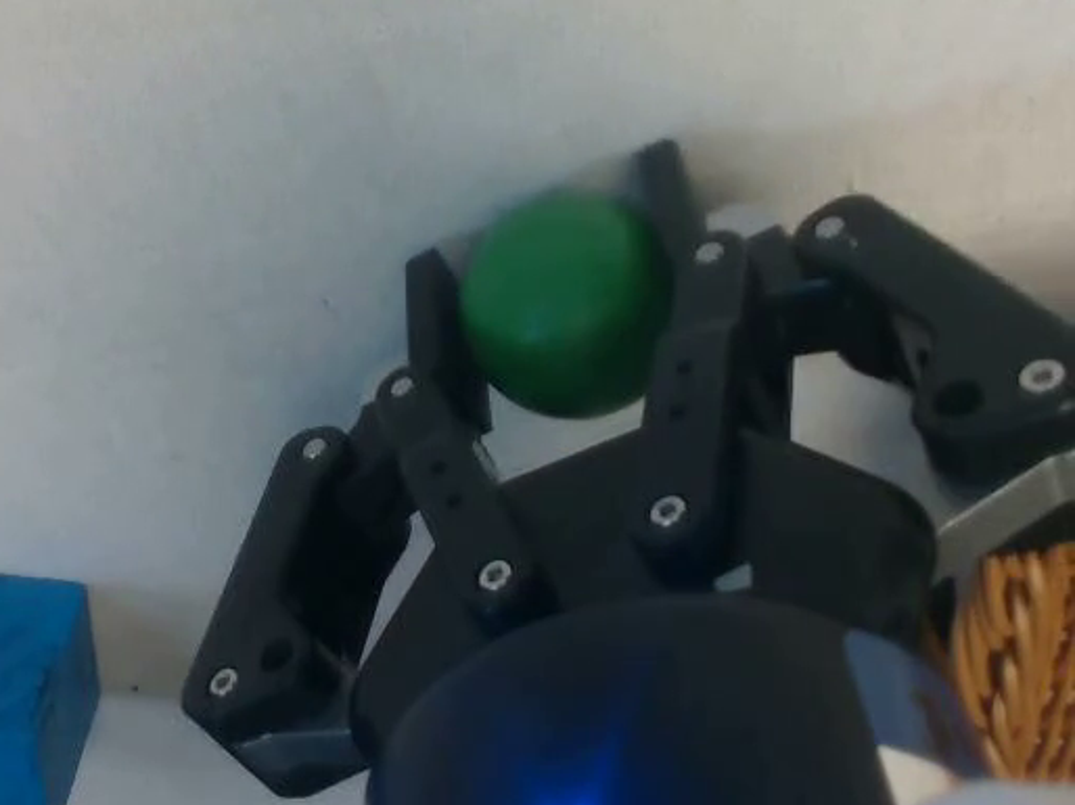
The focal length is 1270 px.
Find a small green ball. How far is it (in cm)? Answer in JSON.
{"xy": [565, 289], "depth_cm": 22.9}
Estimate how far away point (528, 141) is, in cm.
24.6
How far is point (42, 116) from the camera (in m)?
0.250
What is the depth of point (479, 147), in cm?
24.7
